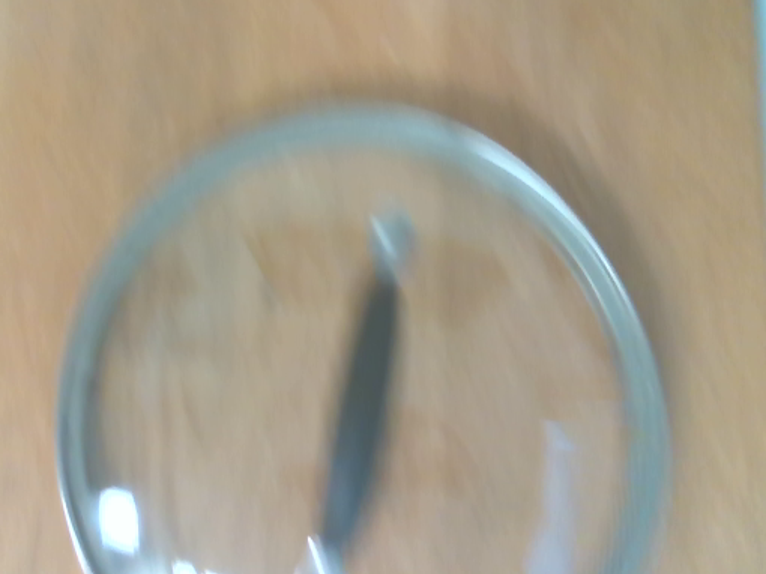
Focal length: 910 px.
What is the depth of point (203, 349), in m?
0.28
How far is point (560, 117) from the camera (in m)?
0.29
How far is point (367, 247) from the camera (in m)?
0.28
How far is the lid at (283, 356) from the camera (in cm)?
27.3
